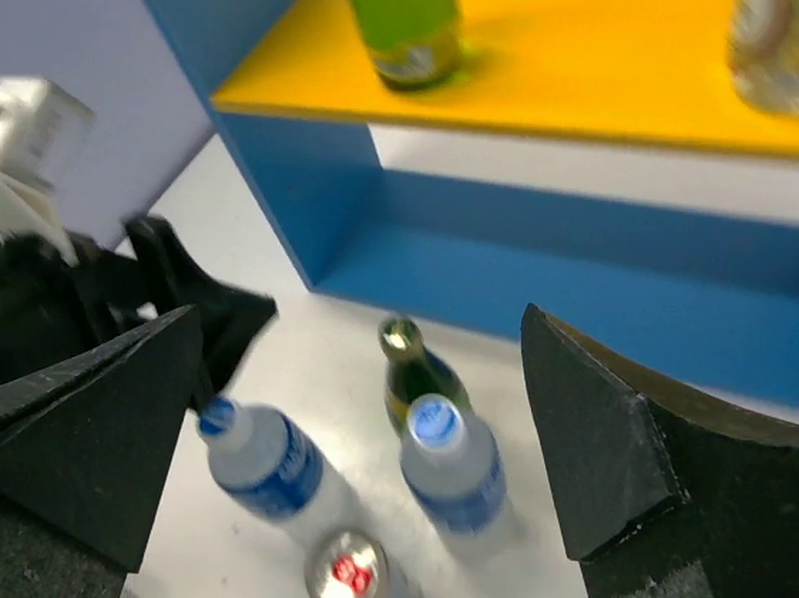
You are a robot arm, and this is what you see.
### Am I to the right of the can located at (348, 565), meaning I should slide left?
Yep

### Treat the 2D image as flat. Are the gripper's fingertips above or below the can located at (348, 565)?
Above

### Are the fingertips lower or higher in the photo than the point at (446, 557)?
Higher

